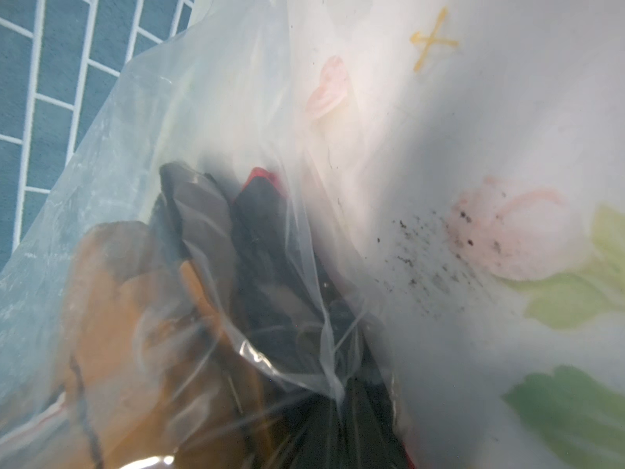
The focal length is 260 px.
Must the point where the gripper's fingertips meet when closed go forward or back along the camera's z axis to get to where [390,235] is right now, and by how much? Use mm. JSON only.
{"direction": "forward", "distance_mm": 36}

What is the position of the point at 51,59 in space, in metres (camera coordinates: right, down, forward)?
(-0.318, -0.200, 0.362)

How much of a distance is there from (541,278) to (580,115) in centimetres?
5.3

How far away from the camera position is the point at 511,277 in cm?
9.2

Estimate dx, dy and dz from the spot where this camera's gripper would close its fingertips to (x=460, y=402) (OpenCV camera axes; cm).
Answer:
(5.0, 0.9, 0.5)

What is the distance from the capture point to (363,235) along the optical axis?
14.1cm

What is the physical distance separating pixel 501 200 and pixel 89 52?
495 millimetres

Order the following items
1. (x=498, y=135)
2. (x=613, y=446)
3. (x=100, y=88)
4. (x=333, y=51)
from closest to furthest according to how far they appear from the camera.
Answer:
1. (x=613, y=446)
2. (x=498, y=135)
3. (x=333, y=51)
4. (x=100, y=88)

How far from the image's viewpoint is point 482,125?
10.5 centimetres

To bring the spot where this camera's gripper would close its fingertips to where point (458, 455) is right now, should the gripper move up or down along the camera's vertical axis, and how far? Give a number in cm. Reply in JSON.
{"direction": "down", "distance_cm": 2.8}

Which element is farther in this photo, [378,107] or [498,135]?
[378,107]

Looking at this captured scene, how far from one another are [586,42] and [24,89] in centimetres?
54.1

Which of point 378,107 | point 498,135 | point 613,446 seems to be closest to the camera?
point 613,446

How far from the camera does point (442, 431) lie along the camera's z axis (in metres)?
0.102

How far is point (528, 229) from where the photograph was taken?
0.294 ft

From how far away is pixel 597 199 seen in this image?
0.254 ft

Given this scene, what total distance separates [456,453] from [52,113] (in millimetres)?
550

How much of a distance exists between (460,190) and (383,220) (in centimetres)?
3.8

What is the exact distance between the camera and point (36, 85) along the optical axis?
37.0 centimetres

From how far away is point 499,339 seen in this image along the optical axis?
9.2 cm

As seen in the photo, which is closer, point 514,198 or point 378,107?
point 514,198

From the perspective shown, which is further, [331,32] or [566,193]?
[331,32]

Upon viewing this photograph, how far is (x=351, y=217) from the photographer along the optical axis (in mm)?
148

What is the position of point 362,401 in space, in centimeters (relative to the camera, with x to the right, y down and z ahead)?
(1.6, 4.8, 7.9)

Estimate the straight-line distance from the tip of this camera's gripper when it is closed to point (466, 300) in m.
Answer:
0.061

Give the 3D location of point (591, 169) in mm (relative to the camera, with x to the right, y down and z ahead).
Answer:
(93, -20, 79)

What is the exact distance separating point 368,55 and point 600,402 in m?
0.174
